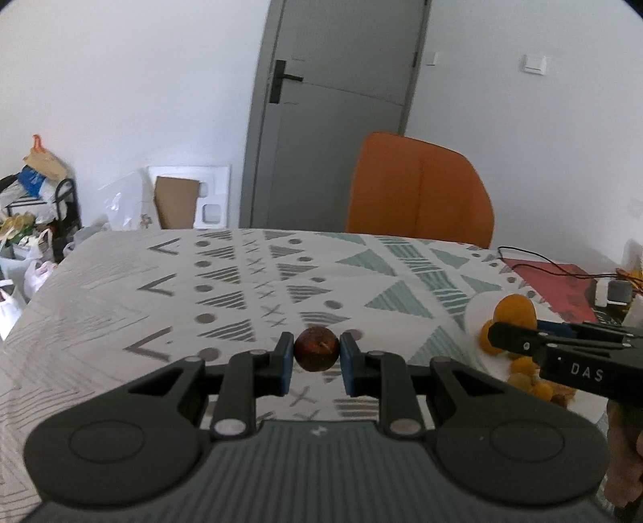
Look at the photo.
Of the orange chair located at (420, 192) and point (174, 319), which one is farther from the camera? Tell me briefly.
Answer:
The orange chair located at (420, 192).
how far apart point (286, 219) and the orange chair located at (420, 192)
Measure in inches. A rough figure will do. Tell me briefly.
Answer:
roughly 41 inches
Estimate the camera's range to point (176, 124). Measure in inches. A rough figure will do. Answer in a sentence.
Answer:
I'd estimate 50 inches.
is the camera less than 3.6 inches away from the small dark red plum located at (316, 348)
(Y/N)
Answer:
N
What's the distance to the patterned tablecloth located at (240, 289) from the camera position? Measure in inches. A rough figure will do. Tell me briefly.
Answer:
12 inches or so.
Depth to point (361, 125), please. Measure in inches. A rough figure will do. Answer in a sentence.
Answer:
Its depth is about 60 inches.
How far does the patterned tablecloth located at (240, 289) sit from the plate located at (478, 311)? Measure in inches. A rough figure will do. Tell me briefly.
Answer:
Close to 10 inches.
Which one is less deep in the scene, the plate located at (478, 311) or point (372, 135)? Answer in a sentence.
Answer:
The plate located at (478, 311) is nearer the lens.
